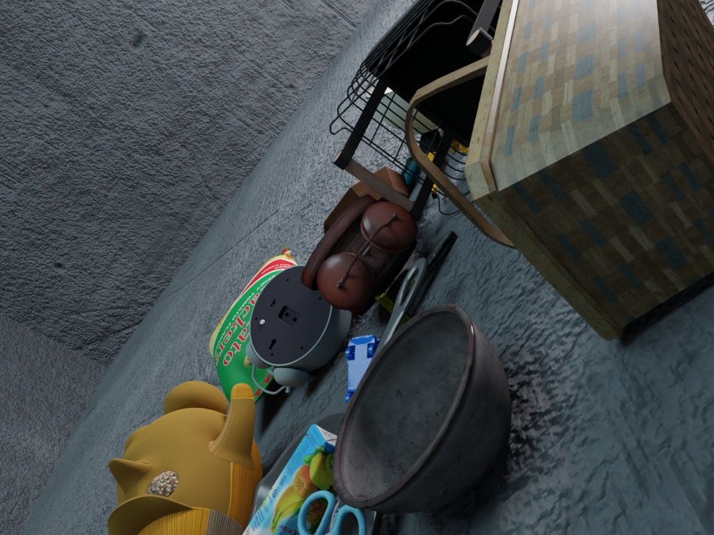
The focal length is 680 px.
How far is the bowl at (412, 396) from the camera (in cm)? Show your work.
Edges: (423, 310), (423, 511)
Real span ≈ 13.5 cm
Apparent span = 511 − 310 = 201 px
Distance = focal length × real span / apparent span = 680 × 13.5 / 201 = 45.7 cm
